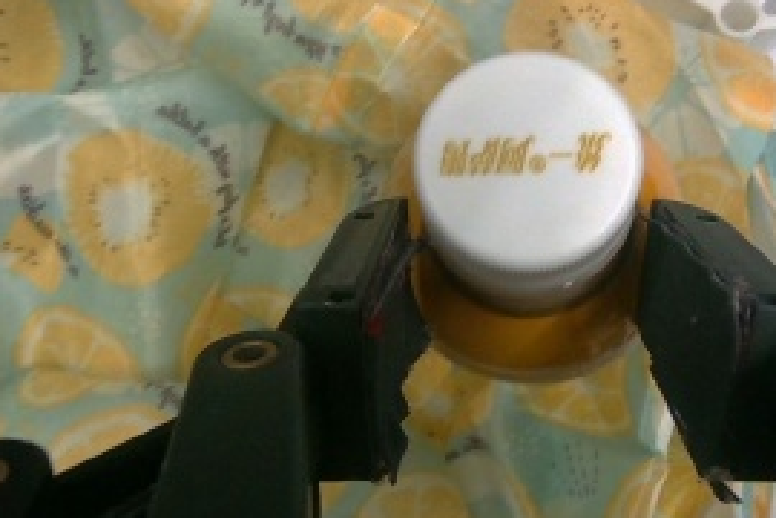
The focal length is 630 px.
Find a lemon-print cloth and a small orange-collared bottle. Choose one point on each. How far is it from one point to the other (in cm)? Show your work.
Lemon-print cloth: at (199, 44), depth ≈ 18.1 cm
Small orange-collared bottle: at (533, 168), depth ≈ 9.1 cm
Offset across the image ≈ 9.9 cm
Depth offset = 18.1 - 9.1 = 9.0 cm
Distance = √(offset across the image² + depth offset²) = √(9.9² + 9.0²) = 13.4 cm
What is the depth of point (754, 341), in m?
0.073
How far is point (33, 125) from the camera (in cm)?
17.8
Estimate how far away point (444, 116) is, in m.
0.095
